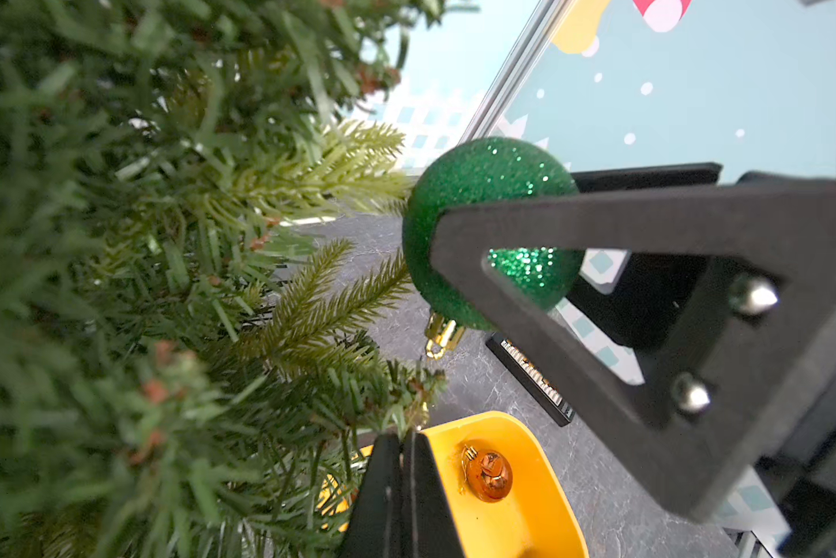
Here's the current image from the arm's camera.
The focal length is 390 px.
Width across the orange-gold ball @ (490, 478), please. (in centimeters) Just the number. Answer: 4.8
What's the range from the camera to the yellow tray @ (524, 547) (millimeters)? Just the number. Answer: 400
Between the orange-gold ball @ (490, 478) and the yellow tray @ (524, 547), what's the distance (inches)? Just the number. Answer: 3.1
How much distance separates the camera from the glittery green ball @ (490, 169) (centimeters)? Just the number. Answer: 10.7
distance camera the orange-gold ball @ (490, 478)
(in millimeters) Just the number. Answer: 395
